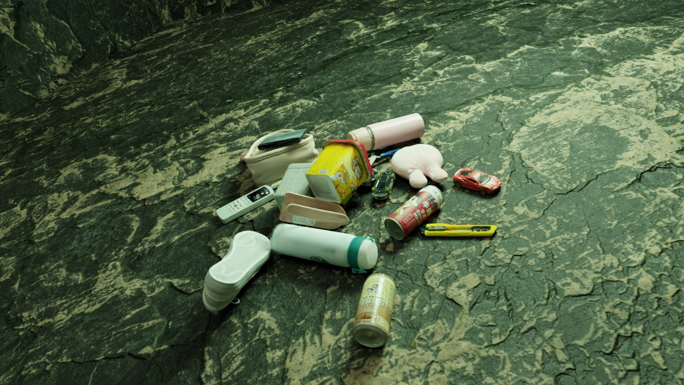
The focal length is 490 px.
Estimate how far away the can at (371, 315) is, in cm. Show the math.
Edges: (382, 273), (367, 346)
True size parallel to the image plane ≈ 12.6 cm
Apparent size = √((382 - 367)² + (346 - 273)²) = 75 px
Distance from the camera = focal length × true size / apparent size = 490 × 12.6 / 75 = 82.3 cm
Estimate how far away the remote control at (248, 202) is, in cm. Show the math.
Edges: (218, 217), (272, 189)
True size parallel to the image plane ≈ 15.3 cm
Apparent size = √((272 - 218)² + (217 - 189)²) = 61 px
Distance from the camera = focal length × true size / apparent size = 490 × 15.3 / 61 = 122.9 cm
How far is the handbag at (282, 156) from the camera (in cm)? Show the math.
Edges: (249, 169), (313, 136)
True size parallel to the image plane ≈ 20.1 cm
Apparent size = √((313 - 249)² + (169 - 136)²) = 72 px
Distance from the camera = focal length × true size / apparent size = 490 × 20.1 / 72 = 136.8 cm
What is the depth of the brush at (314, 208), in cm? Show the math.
Edges: (282, 205), (349, 220)
True size parallel to the image plane ≈ 14.8 cm
Apparent size = √((349 - 282)² + (220 - 205)²) = 69 px
Distance from the camera = focal length × true size / apparent size = 490 × 14.8 / 69 = 105.1 cm
